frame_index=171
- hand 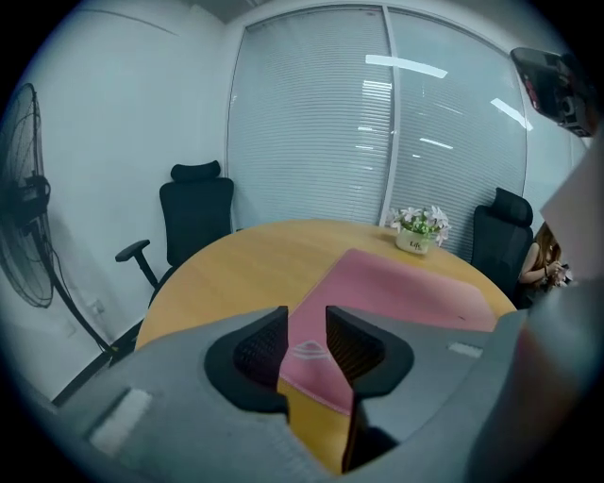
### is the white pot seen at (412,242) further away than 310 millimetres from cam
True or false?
true

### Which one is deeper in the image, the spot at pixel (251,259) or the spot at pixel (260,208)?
spot at pixel (260,208)

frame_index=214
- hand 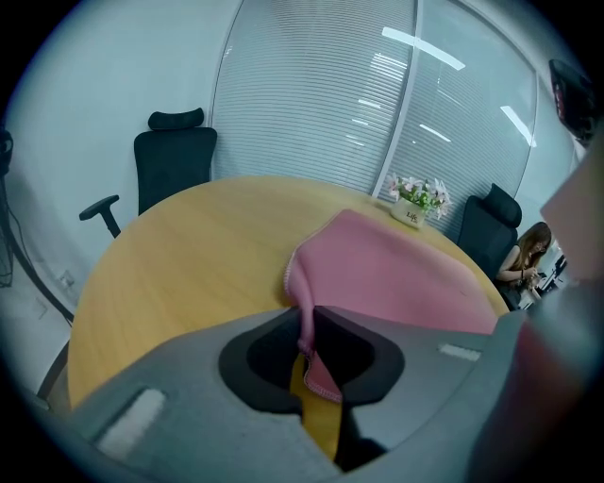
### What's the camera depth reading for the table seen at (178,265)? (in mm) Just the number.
142

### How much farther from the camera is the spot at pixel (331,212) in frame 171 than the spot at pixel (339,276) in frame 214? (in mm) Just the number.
684

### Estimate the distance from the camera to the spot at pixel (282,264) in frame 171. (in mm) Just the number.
364

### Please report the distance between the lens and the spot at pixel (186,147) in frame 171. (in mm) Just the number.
774

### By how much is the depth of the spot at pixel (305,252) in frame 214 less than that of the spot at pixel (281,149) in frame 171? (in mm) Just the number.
620

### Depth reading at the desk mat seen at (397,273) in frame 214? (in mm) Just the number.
202

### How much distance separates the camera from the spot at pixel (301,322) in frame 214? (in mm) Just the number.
99

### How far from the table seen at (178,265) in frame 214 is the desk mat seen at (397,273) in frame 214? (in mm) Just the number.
313

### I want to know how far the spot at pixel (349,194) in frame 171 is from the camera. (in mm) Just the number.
792

